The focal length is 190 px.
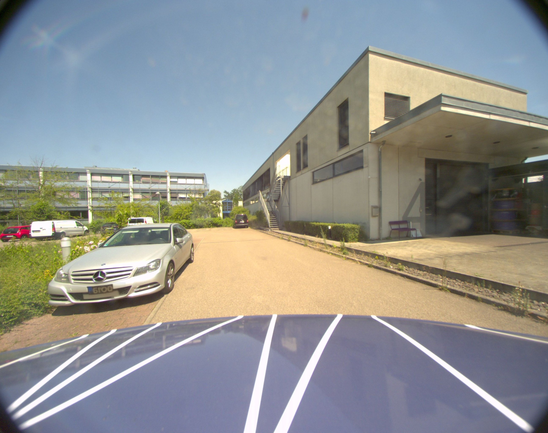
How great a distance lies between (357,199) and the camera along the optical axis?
32.7ft

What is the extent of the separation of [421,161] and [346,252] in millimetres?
7015

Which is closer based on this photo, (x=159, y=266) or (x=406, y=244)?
(x=159, y=266)

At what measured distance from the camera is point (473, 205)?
38.9 feet

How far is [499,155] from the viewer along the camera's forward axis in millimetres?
11329

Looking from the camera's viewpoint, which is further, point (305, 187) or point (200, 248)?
point (305, 187)

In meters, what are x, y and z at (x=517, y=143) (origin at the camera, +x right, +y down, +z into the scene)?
(11.55, -3.59, 9.16)

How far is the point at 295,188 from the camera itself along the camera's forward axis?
1777 centimetres

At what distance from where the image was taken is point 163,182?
36010 mm

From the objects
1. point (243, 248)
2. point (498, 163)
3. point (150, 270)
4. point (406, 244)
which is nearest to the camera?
point (150, 270)

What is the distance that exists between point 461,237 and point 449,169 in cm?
388

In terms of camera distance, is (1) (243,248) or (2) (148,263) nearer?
(2) (148,263)

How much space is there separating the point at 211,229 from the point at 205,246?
1490 cm

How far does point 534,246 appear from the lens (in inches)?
306

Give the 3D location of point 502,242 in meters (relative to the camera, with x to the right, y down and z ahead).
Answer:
(10.44, 1.10, 8.85)

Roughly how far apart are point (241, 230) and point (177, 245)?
16683 mm

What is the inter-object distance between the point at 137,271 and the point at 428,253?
8.62m

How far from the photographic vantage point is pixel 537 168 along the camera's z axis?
393 inches

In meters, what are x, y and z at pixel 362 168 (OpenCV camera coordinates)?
(4.36, -2.49, 9.65)

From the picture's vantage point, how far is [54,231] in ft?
59.4

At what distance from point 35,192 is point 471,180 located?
48420 mm

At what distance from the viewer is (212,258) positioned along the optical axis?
26.5 feet

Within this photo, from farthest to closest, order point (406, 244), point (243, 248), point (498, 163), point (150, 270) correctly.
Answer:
point (498, 163) → point (243, 248) → point (406, 244) → point (150, 270)
